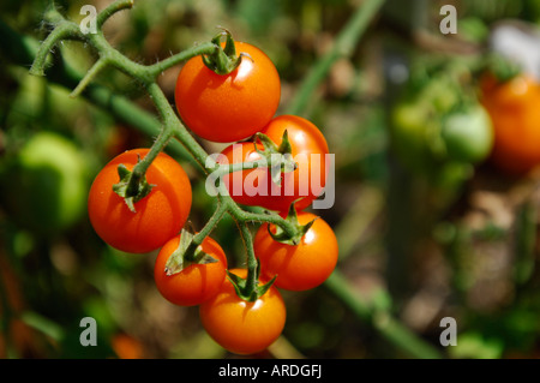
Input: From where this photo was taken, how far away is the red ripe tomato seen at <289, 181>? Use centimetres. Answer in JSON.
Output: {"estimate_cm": 21}
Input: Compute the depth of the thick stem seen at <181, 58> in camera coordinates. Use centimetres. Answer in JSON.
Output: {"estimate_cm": 20}
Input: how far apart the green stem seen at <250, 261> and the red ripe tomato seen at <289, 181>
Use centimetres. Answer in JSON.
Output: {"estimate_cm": 2}
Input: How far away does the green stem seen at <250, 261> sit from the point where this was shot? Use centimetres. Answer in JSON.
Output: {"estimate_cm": 21}
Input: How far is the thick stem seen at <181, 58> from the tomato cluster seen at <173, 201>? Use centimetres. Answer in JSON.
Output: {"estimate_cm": 4}
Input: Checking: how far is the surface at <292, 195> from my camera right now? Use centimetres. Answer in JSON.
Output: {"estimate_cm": 21}
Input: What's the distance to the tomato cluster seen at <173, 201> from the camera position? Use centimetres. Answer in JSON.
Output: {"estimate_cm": 21}
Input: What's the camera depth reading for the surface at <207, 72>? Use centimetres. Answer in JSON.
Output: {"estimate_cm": 21}
